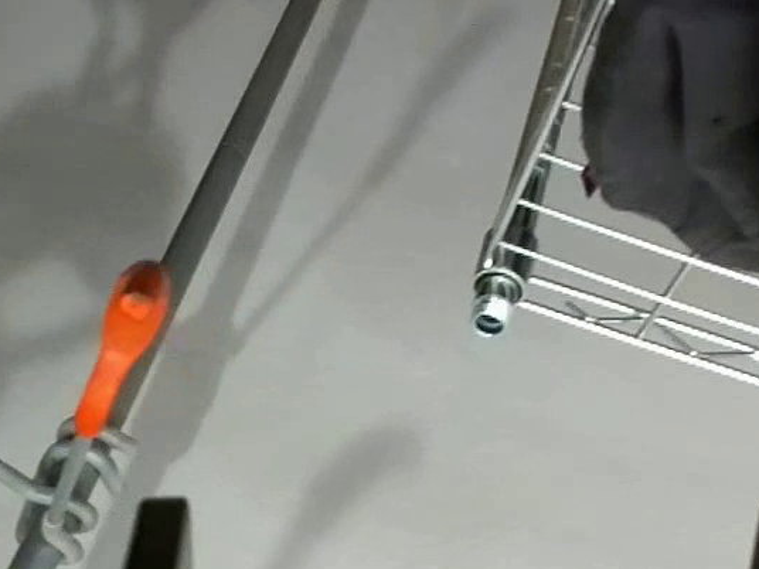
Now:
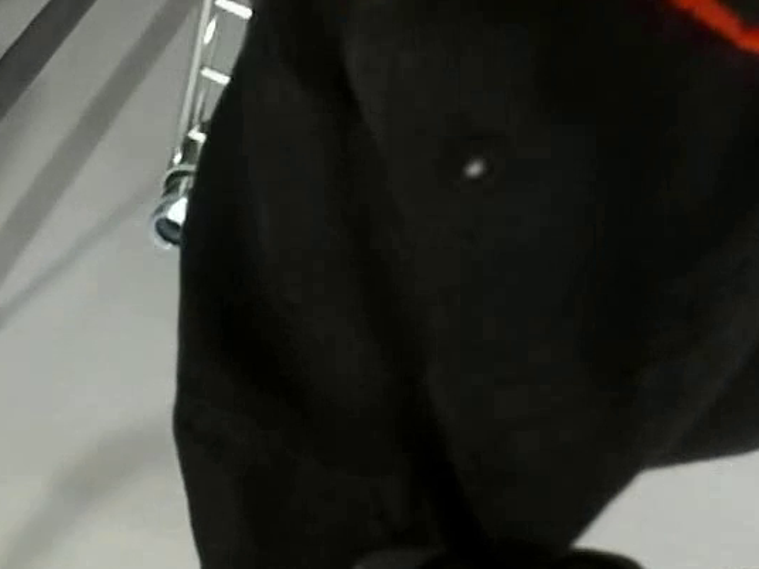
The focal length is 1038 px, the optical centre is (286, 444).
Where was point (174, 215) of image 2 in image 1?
[494, 313]
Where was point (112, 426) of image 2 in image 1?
[354, 438]
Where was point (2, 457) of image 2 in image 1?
[263, 467]
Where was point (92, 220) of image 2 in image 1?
[304, 241]
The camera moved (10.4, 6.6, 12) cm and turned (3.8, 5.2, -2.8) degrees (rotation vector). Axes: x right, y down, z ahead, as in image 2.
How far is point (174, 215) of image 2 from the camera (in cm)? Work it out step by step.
Same point in image 1: (494, 313)
Lens distortion: small
Without the rotation = (494, 313) rotated by (-3.8, -5.2, 2.8) degrees = (401, 392)
Parallax in x = 401 - 174 = 227 px
Pixels from centre = 401 - 286 = 115 px
Depth = (focal length × move right - pixels from centre × move ahead) / parallax = (1038 × 10.4 - 115 × 12) / 227 = (10795.2 - 1380) / 227 = 9415.2 / 227 = 41.5 cm
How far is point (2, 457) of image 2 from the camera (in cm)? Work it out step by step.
Same point in image 1: (263, 467)
Lens distortion: small
Without the rotation = (263, 467) rotated by (-3.8, -5.2, 2.8) degrees = (165, 533)
Parallax in x = 165 - 2 = 163 px
Pixels from centre = 165 - 286 = -121 px
Depth = (focal length × move right - pixels from centre × move ahead) / parallax = (1038 × 10.4 - (-121) × 12) / 163 = (10795.2 - (-1452)) / 163 = 12247.2 / 163 = 75.1 cm
